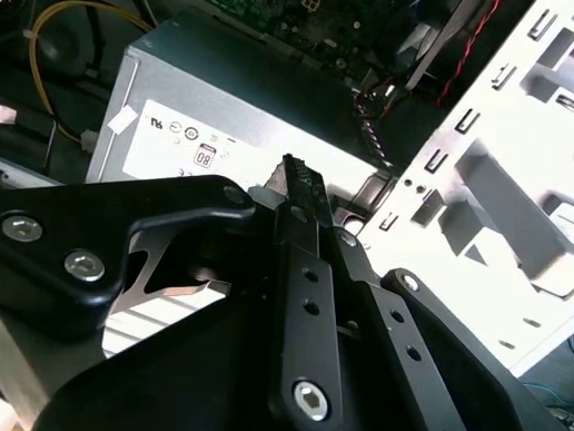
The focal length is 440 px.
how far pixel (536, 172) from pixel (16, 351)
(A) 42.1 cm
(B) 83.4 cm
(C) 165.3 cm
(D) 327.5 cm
A
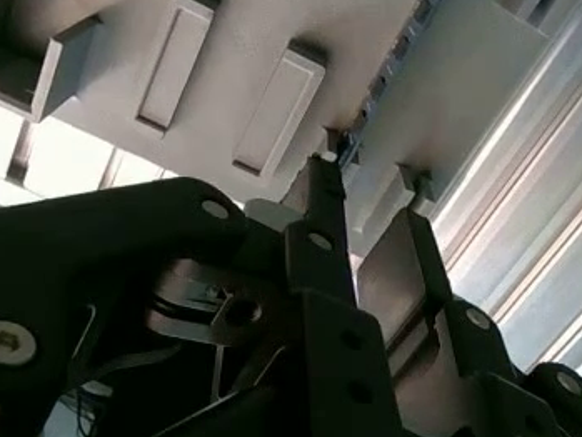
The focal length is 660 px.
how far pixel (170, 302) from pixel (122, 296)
0.9 cm
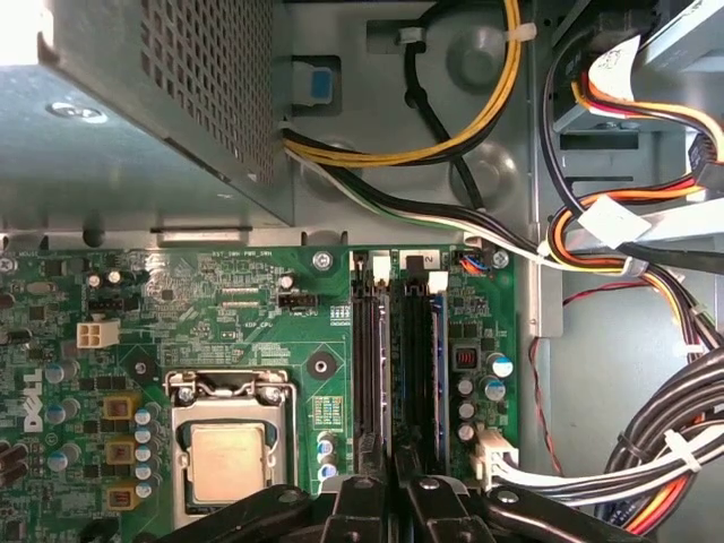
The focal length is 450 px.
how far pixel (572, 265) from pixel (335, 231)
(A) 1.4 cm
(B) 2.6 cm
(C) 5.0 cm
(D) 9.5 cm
D
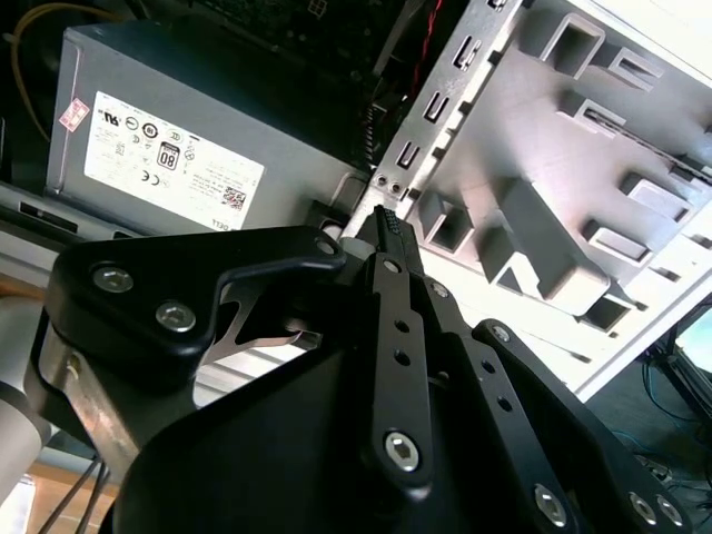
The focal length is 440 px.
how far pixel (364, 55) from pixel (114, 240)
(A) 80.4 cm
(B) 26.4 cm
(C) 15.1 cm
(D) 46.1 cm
B
